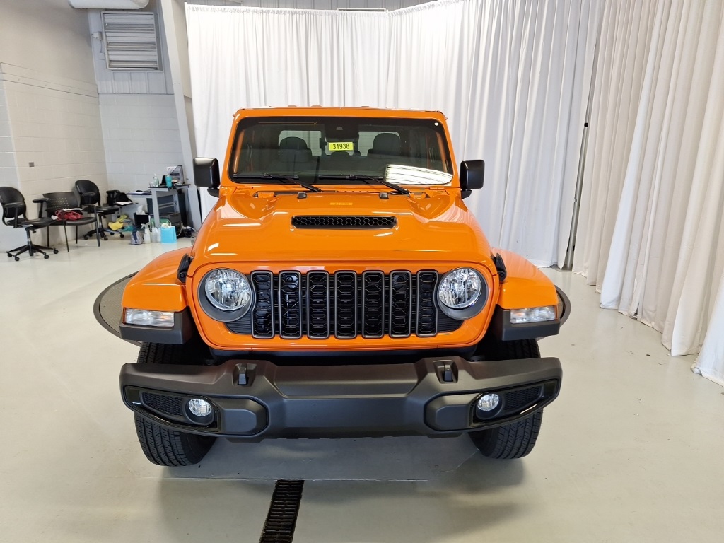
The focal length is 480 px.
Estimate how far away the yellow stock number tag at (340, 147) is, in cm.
320.1
